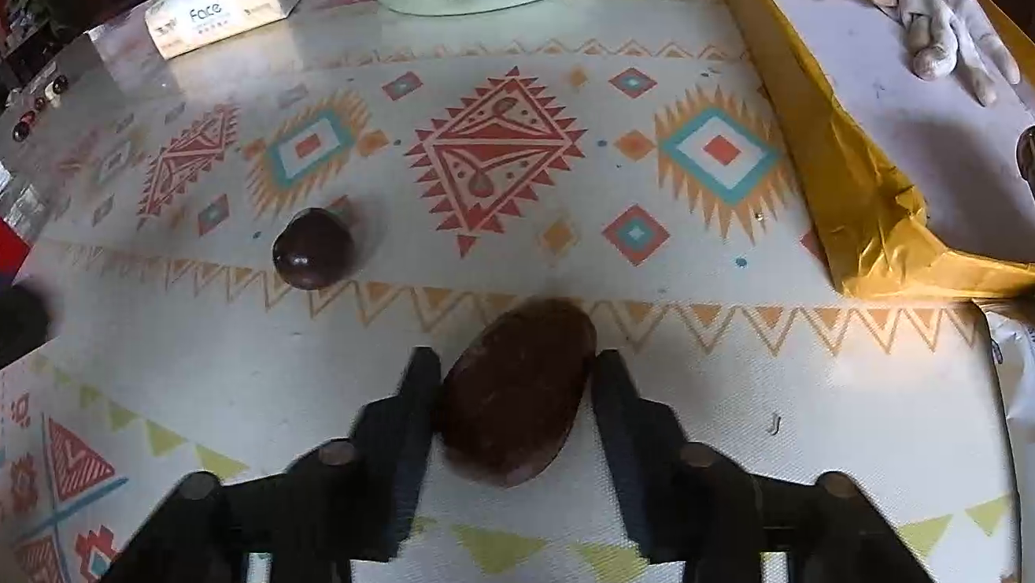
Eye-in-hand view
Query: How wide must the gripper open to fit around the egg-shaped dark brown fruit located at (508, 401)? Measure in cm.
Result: 3
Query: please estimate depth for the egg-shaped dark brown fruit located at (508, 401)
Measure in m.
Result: 0.10
